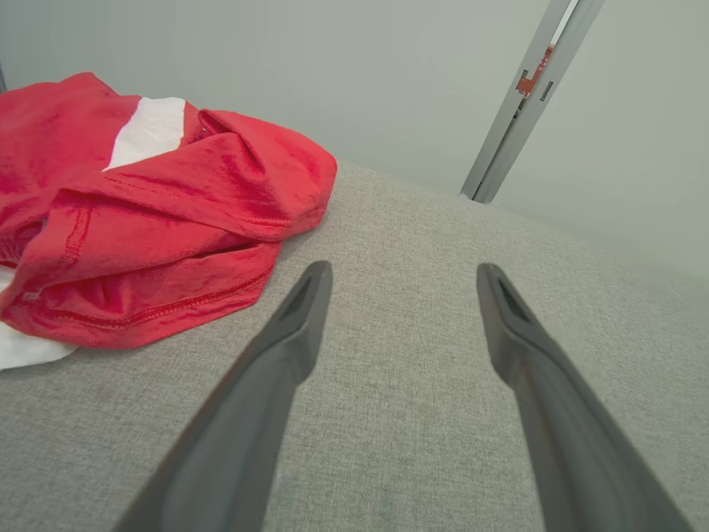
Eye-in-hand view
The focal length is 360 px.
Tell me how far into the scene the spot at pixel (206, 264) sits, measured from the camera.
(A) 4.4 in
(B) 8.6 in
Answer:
B
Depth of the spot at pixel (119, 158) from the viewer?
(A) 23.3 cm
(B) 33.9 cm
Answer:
A
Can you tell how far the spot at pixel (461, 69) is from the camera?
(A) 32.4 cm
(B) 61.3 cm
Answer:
B
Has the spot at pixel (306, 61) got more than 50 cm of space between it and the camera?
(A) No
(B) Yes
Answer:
B
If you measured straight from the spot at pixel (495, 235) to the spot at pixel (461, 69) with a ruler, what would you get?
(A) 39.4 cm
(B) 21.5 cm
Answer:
A
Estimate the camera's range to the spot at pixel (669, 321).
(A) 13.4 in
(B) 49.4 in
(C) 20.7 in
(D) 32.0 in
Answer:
A
